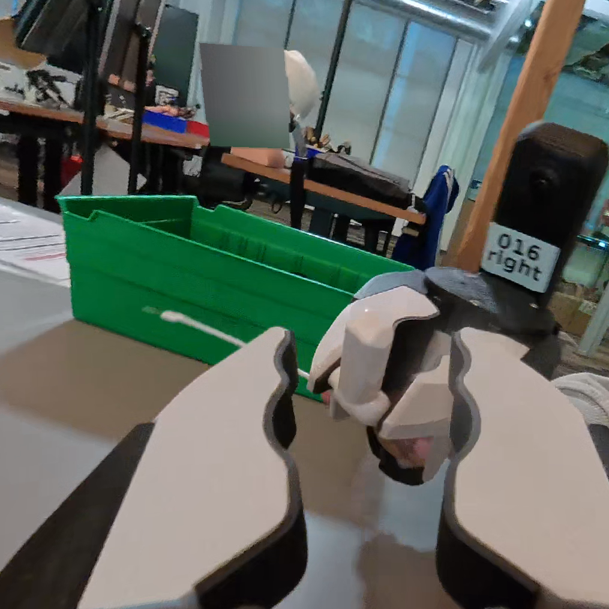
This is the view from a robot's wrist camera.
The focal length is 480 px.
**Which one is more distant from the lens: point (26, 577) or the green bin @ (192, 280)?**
green bin @ (192, 280)

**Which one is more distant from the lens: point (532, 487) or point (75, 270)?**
point (75, 270)

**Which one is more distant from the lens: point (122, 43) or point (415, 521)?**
point (122, 43)

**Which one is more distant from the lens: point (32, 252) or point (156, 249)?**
point (32, 252)

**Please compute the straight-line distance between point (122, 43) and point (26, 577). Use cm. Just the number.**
157.2

